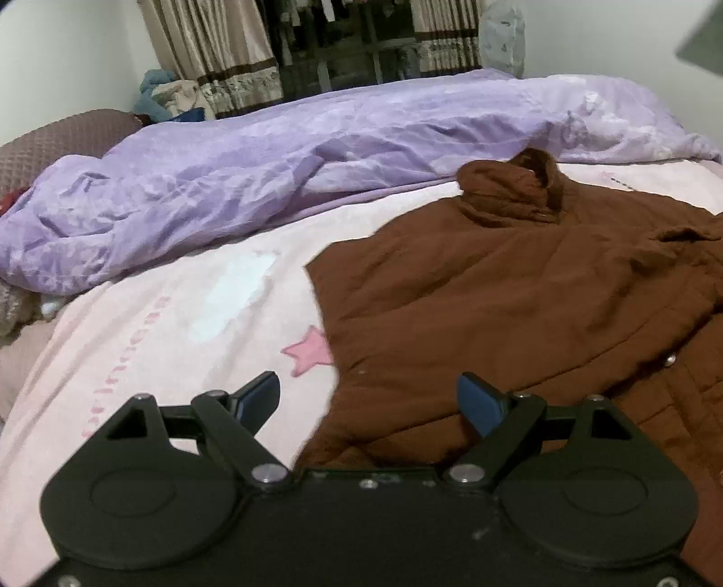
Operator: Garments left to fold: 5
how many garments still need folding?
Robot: 5 garments still need folding.
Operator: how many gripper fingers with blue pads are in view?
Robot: two
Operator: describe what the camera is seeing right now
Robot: A brown garment is laid out on a bed with a light pink sheet and a bunched-up purple cover, with the black gripper in the foreground and patterned curtains at the back.
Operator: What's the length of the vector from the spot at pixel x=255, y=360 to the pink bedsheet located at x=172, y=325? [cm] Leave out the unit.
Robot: 13.3
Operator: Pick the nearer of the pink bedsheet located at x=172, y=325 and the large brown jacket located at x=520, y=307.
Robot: large brown jacket
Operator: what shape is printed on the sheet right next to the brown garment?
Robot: There's a pink star printed there.
